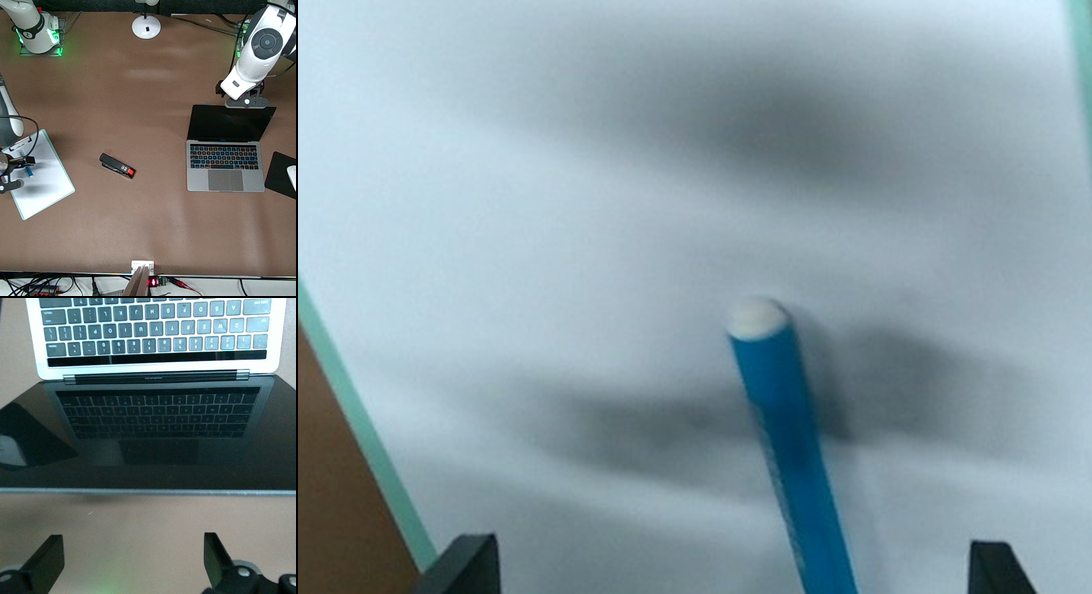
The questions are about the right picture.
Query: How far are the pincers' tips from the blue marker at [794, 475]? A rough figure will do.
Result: 6 cm.
